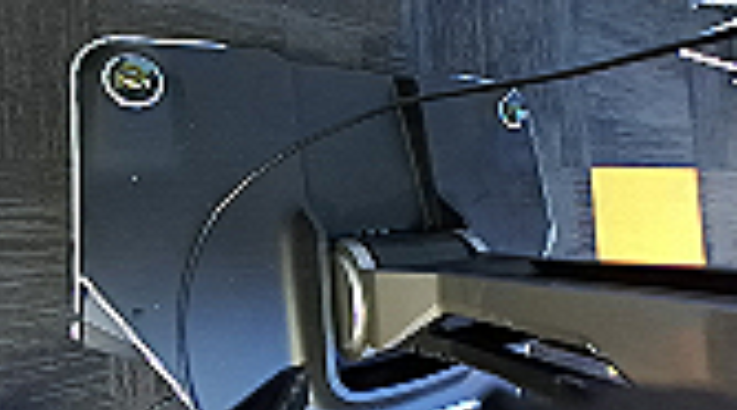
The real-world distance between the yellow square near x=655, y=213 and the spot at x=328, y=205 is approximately 129.7 centimeters.
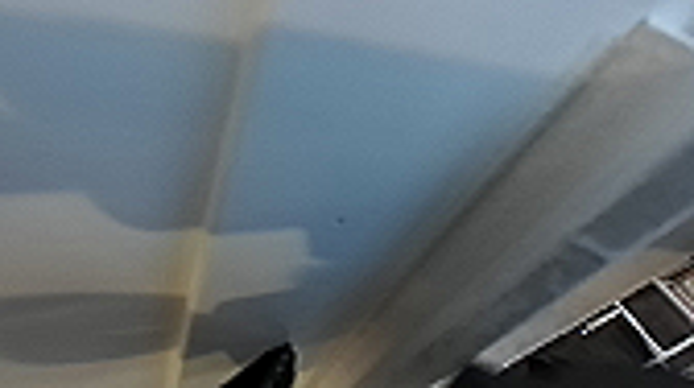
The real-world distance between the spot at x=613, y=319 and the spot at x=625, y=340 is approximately 9.8 centimeters.
